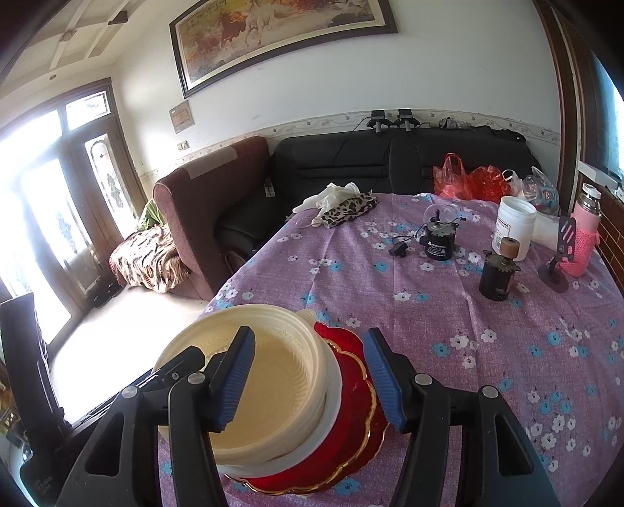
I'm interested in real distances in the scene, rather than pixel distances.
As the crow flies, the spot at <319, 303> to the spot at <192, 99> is 2.384 meters.
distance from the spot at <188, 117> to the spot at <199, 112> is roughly 0.168 meters
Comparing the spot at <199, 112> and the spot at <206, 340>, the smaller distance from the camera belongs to the spot at <206, 340>.
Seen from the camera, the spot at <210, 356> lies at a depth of 0.208 meters.
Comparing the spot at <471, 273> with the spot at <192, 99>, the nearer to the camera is the spot at <471, 273>.
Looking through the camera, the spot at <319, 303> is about 0.369 meters away.
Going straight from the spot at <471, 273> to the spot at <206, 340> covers 0.413 meters.
